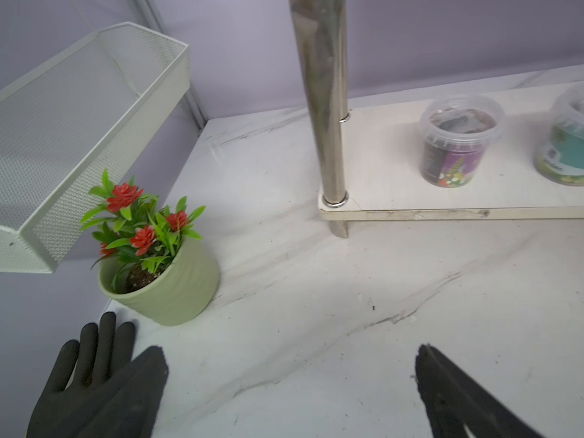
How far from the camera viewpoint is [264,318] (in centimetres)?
30.1

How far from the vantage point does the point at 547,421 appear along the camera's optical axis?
200 mm

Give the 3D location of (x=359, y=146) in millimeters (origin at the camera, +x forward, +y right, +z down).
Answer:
(345, 91, -92)

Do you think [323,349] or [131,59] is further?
[131,59]

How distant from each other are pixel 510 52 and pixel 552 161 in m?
0.372

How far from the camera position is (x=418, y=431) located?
214mm

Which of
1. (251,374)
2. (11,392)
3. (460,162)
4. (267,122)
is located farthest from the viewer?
(267,122)

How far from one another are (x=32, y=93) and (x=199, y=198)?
0.773ft

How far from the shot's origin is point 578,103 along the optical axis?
0.218m

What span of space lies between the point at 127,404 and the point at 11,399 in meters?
0.379

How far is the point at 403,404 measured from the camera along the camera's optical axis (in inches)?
8.91

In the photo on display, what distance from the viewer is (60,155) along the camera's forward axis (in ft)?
1.073

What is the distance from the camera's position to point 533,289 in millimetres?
256

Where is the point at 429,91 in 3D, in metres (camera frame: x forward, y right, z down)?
(0.497, 0.271, -0.235)

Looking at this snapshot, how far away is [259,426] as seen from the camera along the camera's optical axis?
241mm

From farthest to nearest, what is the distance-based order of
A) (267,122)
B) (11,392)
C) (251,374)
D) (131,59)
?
(267,122), (131,59), (11,392), (251,374)

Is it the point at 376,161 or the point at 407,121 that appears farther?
the point at 407,121

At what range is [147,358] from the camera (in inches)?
3.37

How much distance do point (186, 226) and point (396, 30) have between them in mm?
502

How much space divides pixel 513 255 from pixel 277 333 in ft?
0.891

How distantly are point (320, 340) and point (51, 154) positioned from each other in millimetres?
385

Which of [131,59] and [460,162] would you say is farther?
[131,59]

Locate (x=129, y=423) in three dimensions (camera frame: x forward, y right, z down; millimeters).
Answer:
(78, -49, 58)
